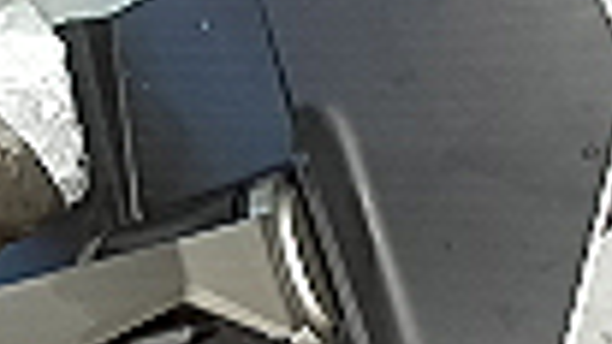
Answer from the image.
The picture puts the point at (240, 127) at a depth of 19in.
Between the point at (169, 74) and the point at (353, 174), the one closer to the camera is the point at (353, 174).
Measured from the camera, the point at (276, 74) sits behind the point at (531, 341) by 4in.
The camera sees the point at (442, 8) at a depth of 16in.
The point at (555, 44) lies at roughly 15in from the camera.
